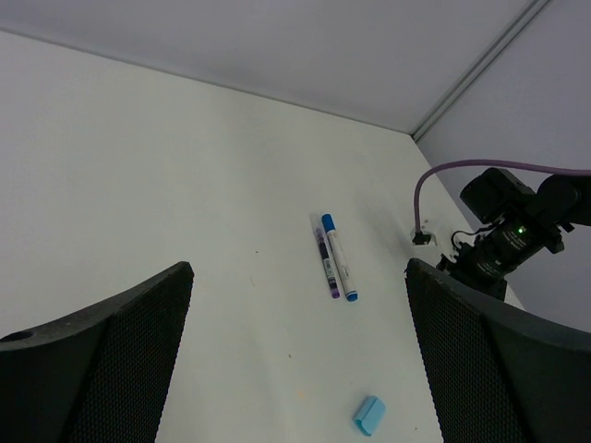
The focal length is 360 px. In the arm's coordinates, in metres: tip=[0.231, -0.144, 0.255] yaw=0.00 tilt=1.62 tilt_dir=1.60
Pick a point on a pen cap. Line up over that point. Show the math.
Pen cap: at (327, 221)
Going straight down, the gripper lands at: (160, 418)
Error right in the image ≈ 0.175 m
Error up in the image ≈ 0.297 m
Image right, in the arm's axes = (cos(yaw), sin(yaw)) = (cos(0.00), sin(0.00)) = (1.000, 0.000)
Image up, in the arm's axes = (-sin(yaw), cos(yaw)) = (0.000, 1.000)
Move = error right * image right + error up * image up = 0.175 * (1.000, 0.000) + 0.297 * (0.000, 1.000) = (0.175, 0.297) m
Target = tip + move = (0.231, -0.144) + (0.175, 0.297) = (0.406, 0.153) m
Distance to move = sqrt(0.175^2 + 0.297^2) = 0.345 m
Already lined up (within 0.02 m)? 0.345 >= 0.02, so no
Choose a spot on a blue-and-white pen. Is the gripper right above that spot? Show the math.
Blue-and-white pen: at (347, 283)
Going straight down, the gripper lands at: (160, 418)
Error right in the image ≈ 0.205 m
Error up in the image ≈ 0.193 m
Image right, in the arm's axes = (cos(yaw), sin(yaw)) = (cos(0.00), sin(0.00)) = (1.000, 0.000)
Image up, in the arm's axes = (-sin(yaw), cos(yaw)) = (0.000, 1.000)
Move = error right * image right + error up * image up = 0.205 * (1.000, 0.000) + 0.193 * (0.000, 1.000) = (0.205, 0.193) m
Target = tip + move = (0.231, -0.144) + (0.205, 0.193) = (0.436, 0.049) m
Distance to move = sqrt(0.205^2 + 0.193^2) = 0.282 m
Lined up (within 0.02 m)? 0.282 >= 0.02, so no
